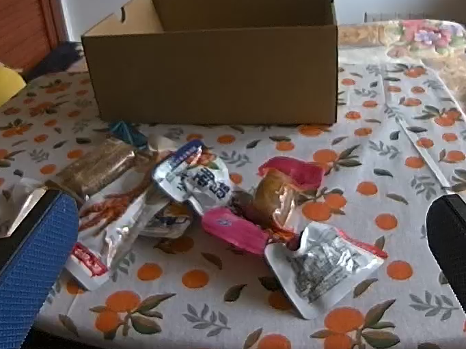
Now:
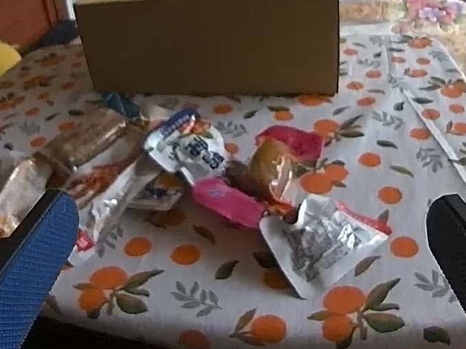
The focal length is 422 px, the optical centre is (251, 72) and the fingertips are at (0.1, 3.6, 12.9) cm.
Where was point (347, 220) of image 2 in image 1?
[346, 246]
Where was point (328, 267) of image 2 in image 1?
[329, 289]
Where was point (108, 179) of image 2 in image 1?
[120, 208]
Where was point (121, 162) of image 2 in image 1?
[132, 192]
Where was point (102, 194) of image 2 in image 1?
[114, 222]
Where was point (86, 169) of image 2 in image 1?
[98, 198]
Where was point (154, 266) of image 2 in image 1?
[166, 289]
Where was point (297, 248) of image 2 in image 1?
[300, 273]
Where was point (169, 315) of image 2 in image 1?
[181, 336]
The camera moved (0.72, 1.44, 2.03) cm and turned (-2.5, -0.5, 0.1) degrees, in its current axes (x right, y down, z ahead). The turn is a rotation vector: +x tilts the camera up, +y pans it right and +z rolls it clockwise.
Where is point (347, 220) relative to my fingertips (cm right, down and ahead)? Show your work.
In image 1: (346, 246)
Lens distortion: too large to triangulate
Estimated depth ≈ 27.7 cm
Right of the camera ≈ 6.7 cm
Down from the camera ≈ 10.3 cm
Offset = (right, down, depth) − fingertips = (6.7, 10.3, 27.7) − (0.1, 3.6, 12.9) = (6.6, 6.7, 14.8) cm
Would closing now pinch that exact spot? no
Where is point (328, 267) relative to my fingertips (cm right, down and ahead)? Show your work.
In image 1: (329, 289)
Lens distortion: too large to triangulate
Estimated depth ≈ 25.1 cm
Right of the camera ≈ 5.0 cm
Down from the camera ≈ 12.7 cm
Offset = (right, down, depth) − fingertips = (5.0, 12.7, 25.1) − (0.1, 3.6, 12.9) = (4.9, 9.1, 12.2) cm
Would closing now pinch that exact spot? no
